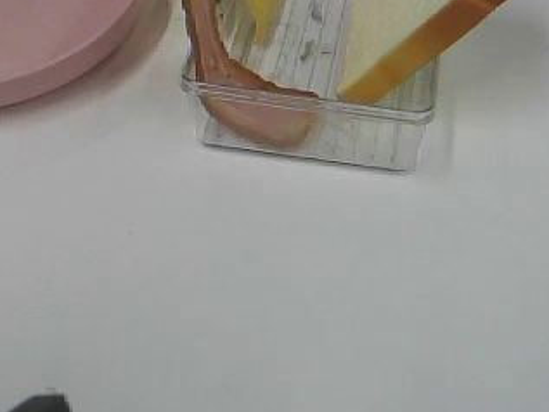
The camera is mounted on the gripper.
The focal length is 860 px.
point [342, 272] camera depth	42.7 cm
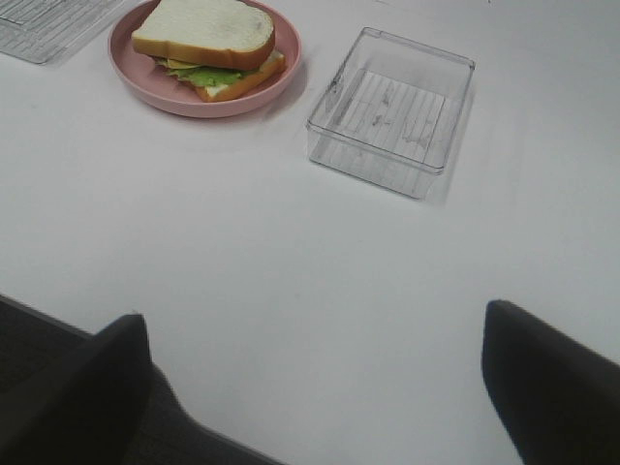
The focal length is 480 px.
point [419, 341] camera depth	37.7 cm
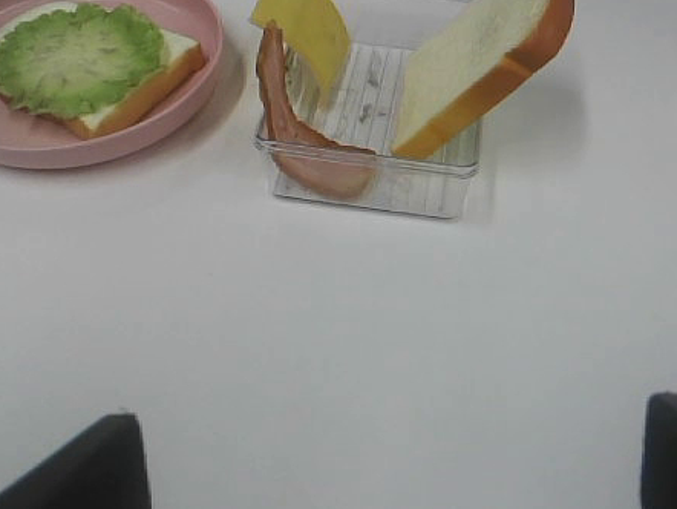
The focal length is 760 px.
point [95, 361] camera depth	40.8 cm
